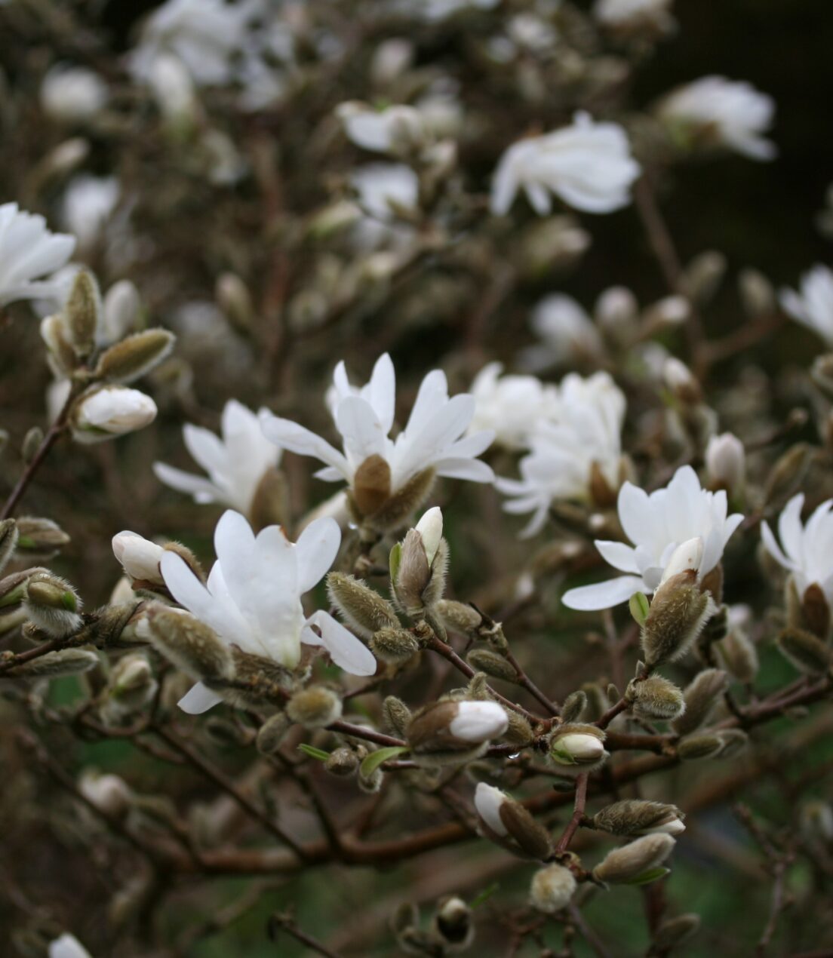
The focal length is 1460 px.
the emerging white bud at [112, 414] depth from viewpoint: 21.6 in
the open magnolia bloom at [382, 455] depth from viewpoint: 21.5 in
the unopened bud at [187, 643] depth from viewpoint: 17.8 in
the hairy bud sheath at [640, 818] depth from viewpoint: 18.8 in
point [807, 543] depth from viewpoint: 21.9 in
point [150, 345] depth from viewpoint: 22.5 in
